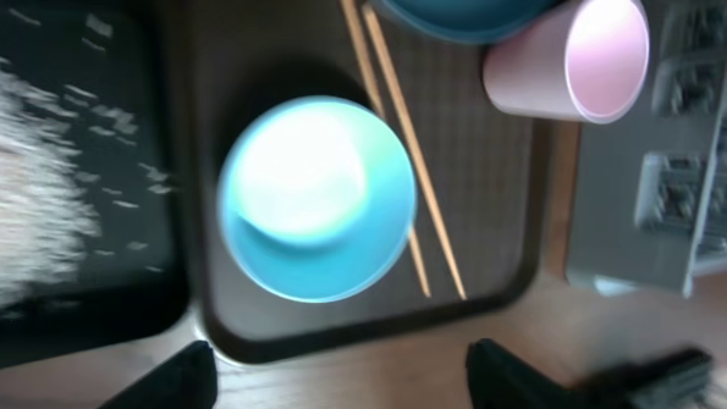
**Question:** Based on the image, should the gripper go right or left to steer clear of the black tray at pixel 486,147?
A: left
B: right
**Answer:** A

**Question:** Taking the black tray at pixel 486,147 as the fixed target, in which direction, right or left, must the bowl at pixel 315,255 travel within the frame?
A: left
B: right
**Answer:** B

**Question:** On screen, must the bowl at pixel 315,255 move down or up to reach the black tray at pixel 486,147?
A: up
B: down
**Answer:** A

